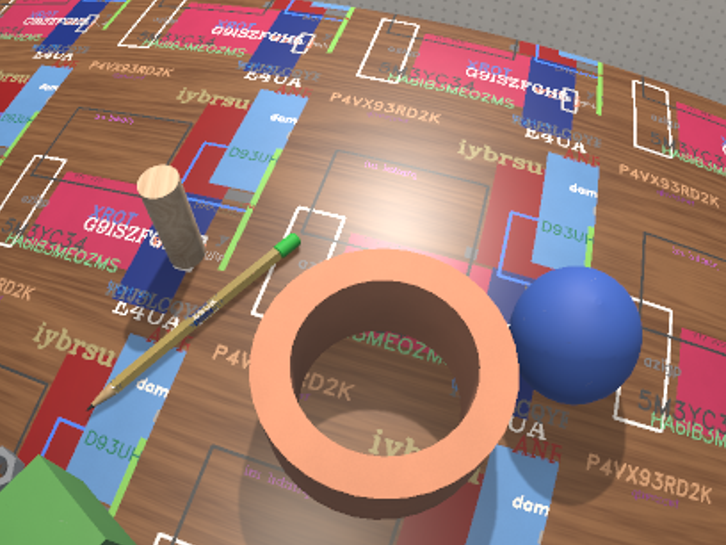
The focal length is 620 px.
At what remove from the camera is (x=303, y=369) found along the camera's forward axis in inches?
11.07

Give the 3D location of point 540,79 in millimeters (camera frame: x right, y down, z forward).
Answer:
(124, -134, 407)

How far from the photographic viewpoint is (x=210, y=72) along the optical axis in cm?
40.8

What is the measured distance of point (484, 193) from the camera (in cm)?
35.1

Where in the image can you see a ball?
(575,335)

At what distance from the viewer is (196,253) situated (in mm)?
317

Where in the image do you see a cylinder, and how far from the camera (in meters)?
(171, 216), 0.284 meters

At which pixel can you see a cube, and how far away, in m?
[50,542], 0.200 m

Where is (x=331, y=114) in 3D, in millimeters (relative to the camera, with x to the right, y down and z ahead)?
(-18, -99, 383)

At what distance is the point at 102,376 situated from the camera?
0.945 ft

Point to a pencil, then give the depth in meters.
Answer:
(198, 317), 0.298 meters

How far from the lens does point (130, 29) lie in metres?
0.44

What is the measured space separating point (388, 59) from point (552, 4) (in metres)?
0.32

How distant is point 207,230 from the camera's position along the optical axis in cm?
33.5

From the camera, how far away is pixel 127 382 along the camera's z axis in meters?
0.28
